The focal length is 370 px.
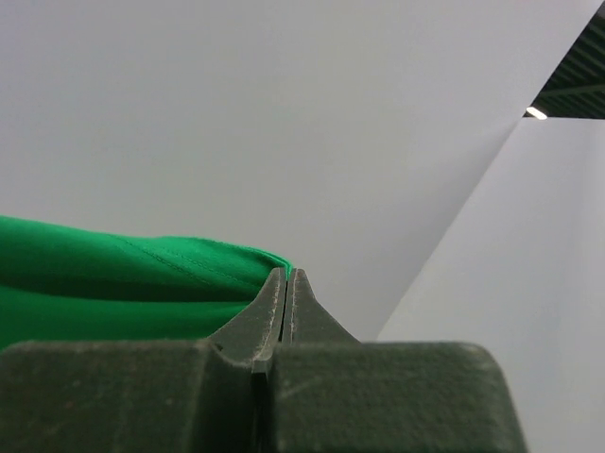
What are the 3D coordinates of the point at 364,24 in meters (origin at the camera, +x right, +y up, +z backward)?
(0.089, 0.308, -0.554)

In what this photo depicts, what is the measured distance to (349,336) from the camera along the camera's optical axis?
0.083 meters

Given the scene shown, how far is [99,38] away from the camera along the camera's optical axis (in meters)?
0.458

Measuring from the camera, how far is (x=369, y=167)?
657 mm

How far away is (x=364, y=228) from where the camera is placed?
27.94 inches

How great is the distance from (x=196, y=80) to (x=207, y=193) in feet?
0.548

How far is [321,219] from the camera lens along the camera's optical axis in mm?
671

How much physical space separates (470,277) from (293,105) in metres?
0.453

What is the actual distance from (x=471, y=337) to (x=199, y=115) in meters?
0.583

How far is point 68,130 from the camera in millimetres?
494

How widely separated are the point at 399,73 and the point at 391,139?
108 mm

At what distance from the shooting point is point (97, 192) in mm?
539

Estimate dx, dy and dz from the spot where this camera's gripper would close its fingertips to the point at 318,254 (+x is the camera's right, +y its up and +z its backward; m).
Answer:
(0.030, -0.029, -0.551)

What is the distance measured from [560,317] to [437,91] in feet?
1.345

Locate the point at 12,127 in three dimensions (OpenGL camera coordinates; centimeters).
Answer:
(-38.6, 13.3, -48.4)

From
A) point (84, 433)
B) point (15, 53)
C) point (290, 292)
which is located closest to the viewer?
point (84, 433)

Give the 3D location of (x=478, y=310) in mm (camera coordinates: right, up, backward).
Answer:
(310, -148, -659)

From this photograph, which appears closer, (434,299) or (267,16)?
(267,16)

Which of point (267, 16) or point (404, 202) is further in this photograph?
point (404, 202)

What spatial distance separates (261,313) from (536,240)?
0.656 m

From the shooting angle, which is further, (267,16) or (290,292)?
(267,16)

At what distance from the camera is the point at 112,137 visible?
0.510 metres

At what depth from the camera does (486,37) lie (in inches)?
24.59

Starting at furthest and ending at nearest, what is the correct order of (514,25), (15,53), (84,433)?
(514,25) → (15,53) → (84,433)

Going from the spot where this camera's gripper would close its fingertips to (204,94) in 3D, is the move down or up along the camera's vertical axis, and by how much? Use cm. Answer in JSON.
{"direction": "up", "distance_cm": 20.8}

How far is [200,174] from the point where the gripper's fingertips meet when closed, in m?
0.457

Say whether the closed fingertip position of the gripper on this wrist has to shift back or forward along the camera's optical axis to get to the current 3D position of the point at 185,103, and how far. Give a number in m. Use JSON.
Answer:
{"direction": "forward", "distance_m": 0.368}
